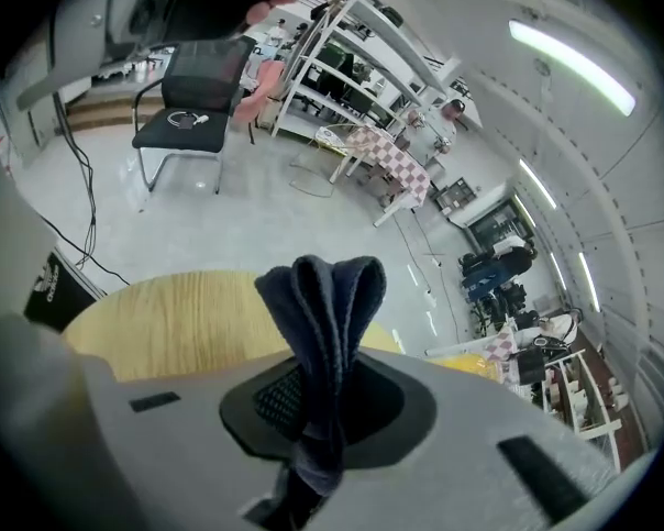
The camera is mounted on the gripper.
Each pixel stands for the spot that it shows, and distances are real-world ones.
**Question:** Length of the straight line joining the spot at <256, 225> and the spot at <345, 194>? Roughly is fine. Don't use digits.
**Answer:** One hundred twenty centimetres

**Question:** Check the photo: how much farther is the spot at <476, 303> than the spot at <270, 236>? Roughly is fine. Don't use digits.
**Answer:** One hundred seventy-nine centimetres

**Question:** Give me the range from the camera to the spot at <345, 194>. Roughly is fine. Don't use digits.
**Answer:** One hundred eighty-seven centimetres

